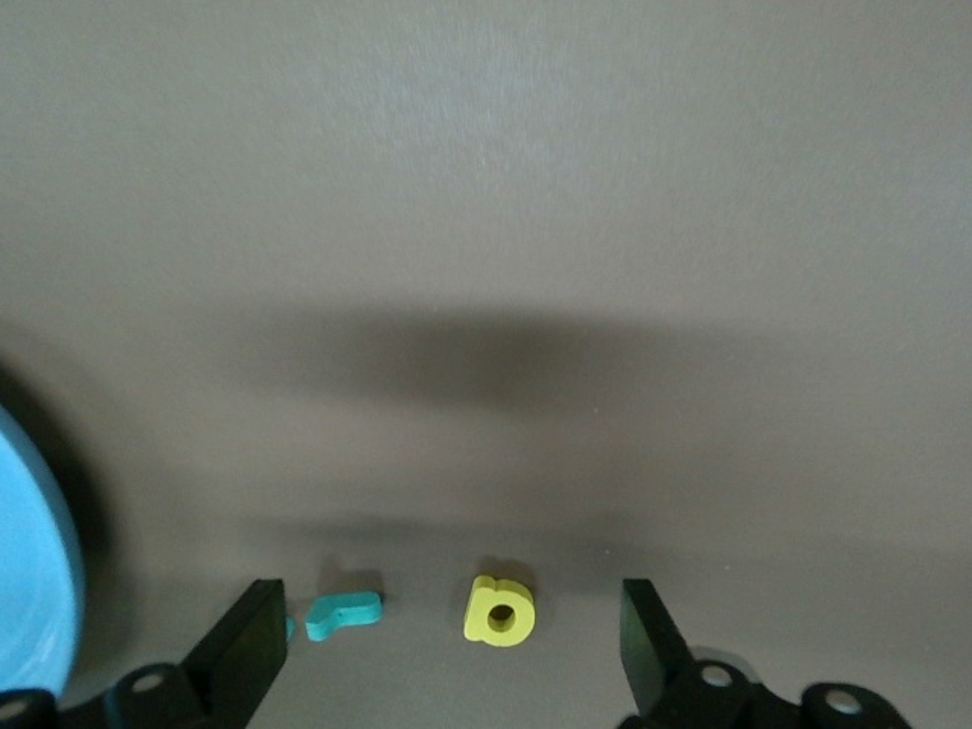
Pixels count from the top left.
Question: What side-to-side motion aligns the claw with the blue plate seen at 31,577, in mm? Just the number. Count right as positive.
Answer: -159

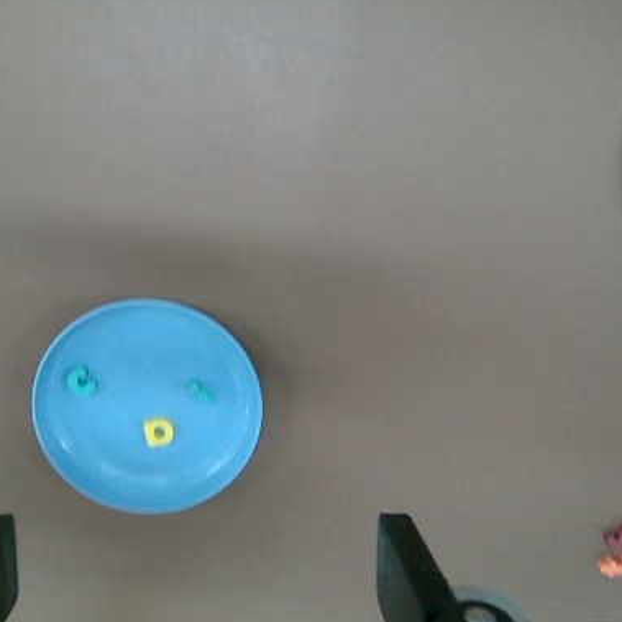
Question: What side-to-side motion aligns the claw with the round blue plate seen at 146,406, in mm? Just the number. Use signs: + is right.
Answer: -72

